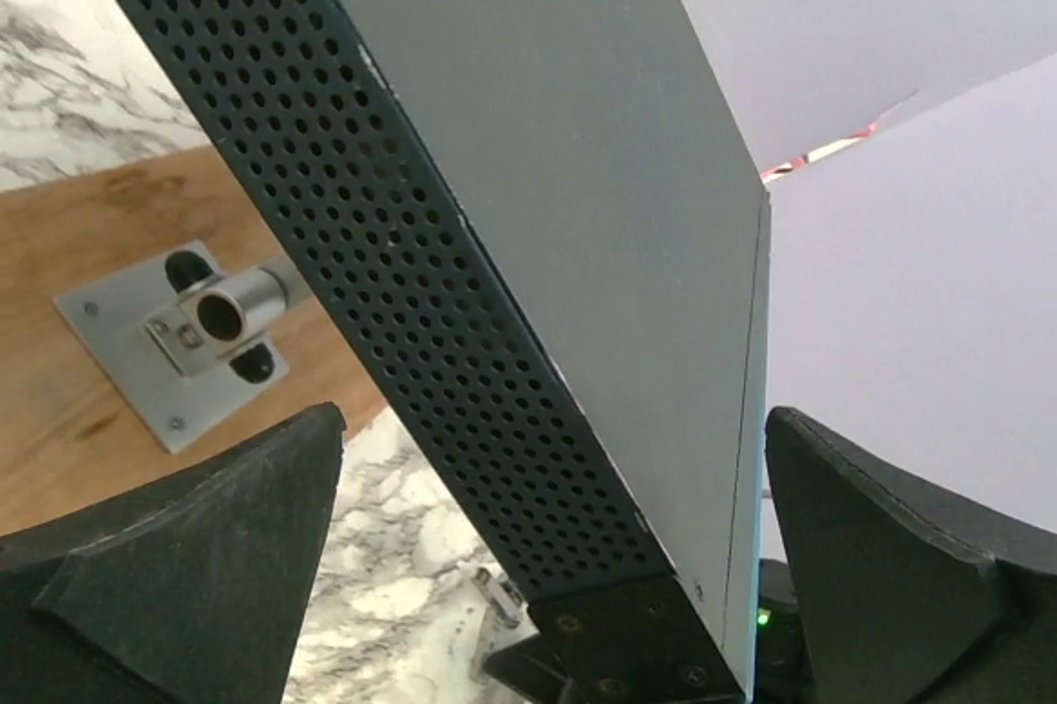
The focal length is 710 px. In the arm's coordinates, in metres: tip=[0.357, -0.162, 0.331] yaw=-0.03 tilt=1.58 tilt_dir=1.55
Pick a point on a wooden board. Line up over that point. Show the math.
Wooden board: pixel (78, 449)
Spot straight below the gripper: (535, 429)
Gap right in the picture ≈ 0.005 m (measured in the arm's xy plane; from this camera angle, the point appears left of the landing spot)
Gap up in the picture ≈ 0.100 m (measured in the arm's xy plane; from this camera angle, the point appears below the landing spot)
Picture right, in the arm's axes = (cos(yaw), sin(yaw)) = (cos(-0.03), sin(-0.03)) = (1.000, -0.030)
Picture up, in the arm's axes = (-sin(yaw), cos(yaw)) = (0.030, 1.000)
Move = gap right × picture right + gap up × picture up = 0.005 × (1.000, -0.030) + 0.100 × (0.030, 1.000) = (0.008, 0.100) m
New position = tip + move = (0.357, -0.162) + (0.008, 0.100) = (0.365, -0.062) m
Length of the move = √(0.008² + 0.100²) = 0.100 m
Already lined up (within 0.02 m)? 0.100 ≥ 0.02, so no
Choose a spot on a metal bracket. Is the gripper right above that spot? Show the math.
Metal bracket: pixel (138, 328)
Spot straight below the gripper: (535, 429)
Gap right in the picture ≈ 0.002 m
Gap up in the picture ≈ 0.174 m
Picture right, in the arm's axes = (cos(yaw), sin(yaw)) = (cos(-0.03), sin(-0.03)) = (1.000, -0.030)
Picture up, in the arm's axes = (-sin(yaw), cos(yaw)) = (0.030, 1.000)
Move = gap right × picture right + gap up × picture up = 0.002 × (1.000, -0.030) + 0.174 × (0.030, 1.000) = (0.007, 0.174) m
New position = tip + move = (0.357, -0.162) + (0.007, 0.174) = (0.364, 0.012) m
Length of the move = √(0.007² + 0.174²) = 0.174 m
Lined up (within 0.02 m)? 0.174 ≥ 0.02, so no
